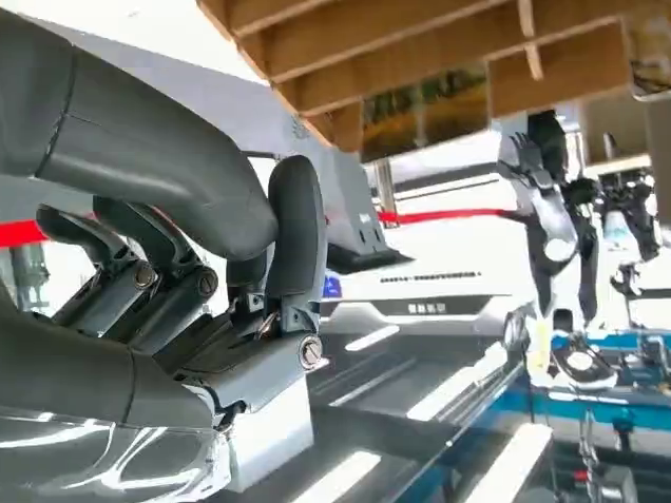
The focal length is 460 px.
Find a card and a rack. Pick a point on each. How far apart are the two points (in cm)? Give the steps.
Card: at (422, 100), depth ≈ 18.8 cm
Rack: at (464, 47), depth ≈ 18.0 cm
Gap across the image ≈ 2.3 cm
Depth gap = 18.8 - 18.0 = 0.8 cm
Straight-line distance = √(gap across the image² + depth gap²) = √(2.3² + 0.8²) = 2.4 cm
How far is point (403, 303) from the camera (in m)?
8.186
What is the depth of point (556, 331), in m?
1.797
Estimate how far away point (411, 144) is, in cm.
18.4
